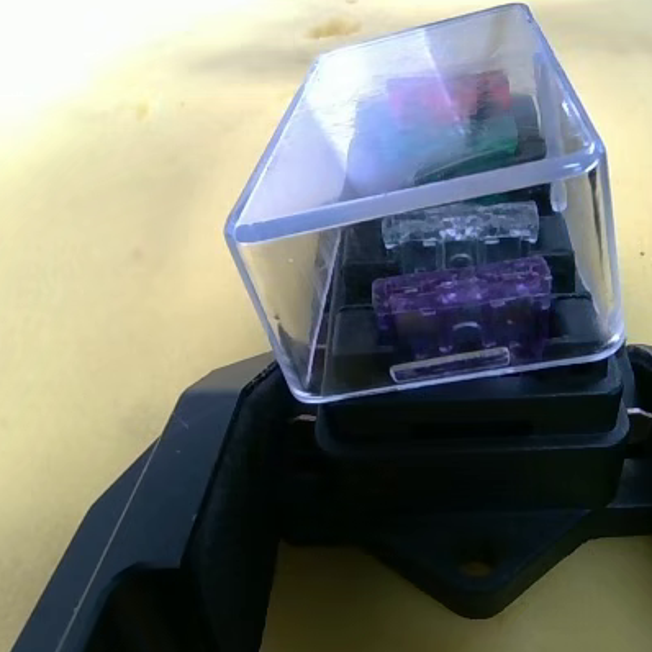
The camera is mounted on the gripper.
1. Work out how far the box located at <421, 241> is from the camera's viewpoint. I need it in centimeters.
The camera is 8.0cm from the box located at <421, 241>.
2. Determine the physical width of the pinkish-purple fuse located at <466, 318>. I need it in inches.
0.5in
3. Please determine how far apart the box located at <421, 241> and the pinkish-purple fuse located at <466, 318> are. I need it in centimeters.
My estimate is 1.2cm.
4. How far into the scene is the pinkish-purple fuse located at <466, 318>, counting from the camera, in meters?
The depth is 0.074m.
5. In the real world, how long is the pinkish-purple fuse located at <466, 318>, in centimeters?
Roughly 2.0cm at its longest.
